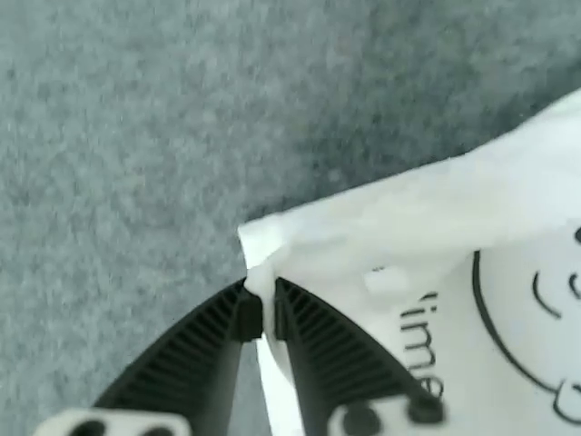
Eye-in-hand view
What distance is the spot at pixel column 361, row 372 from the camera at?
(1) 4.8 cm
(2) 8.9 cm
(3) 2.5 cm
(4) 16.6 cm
2

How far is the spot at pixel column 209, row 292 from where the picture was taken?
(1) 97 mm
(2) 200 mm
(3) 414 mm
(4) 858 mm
2

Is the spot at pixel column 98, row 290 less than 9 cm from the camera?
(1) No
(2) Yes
1

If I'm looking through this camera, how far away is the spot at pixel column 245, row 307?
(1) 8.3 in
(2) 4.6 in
2

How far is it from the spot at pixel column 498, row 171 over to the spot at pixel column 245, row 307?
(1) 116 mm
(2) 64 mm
1

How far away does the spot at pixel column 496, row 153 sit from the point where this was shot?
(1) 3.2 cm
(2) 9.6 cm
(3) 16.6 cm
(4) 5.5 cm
3

